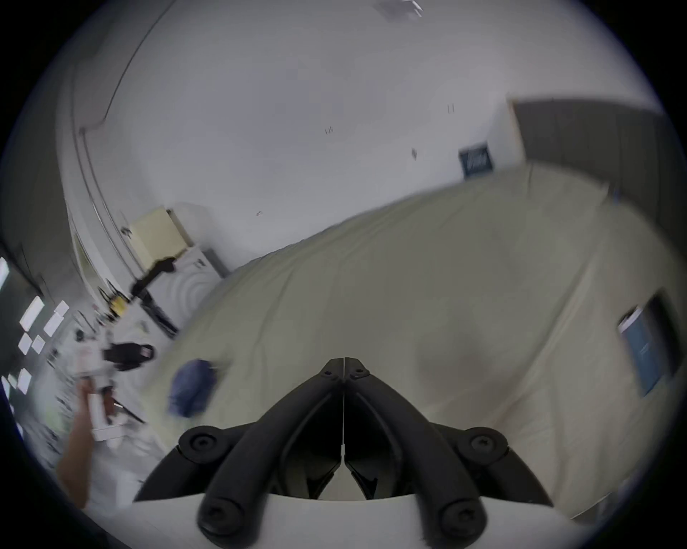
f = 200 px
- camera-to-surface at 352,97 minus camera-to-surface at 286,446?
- 70 cm
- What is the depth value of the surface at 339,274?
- 61 cm
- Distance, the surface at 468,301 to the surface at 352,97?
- 103 cm
